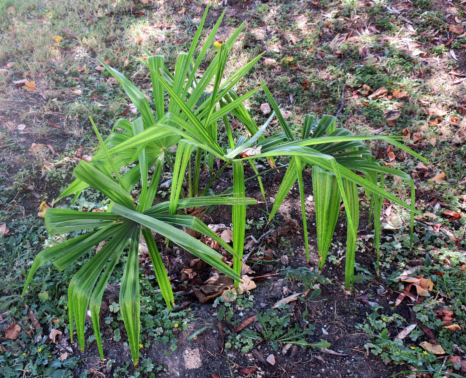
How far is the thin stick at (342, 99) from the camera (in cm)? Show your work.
Opposite edges: (345, 84), (336, 116)
True span: about 32.7 cm
Span in pixels = sqrt((345 - 336)^2 + (116 - 84)^2) = 33 px
Focal length: about 320 px
Depth = focal length * true span / span in pixels = 320 * 32.7 / 33 = 317.1 cm
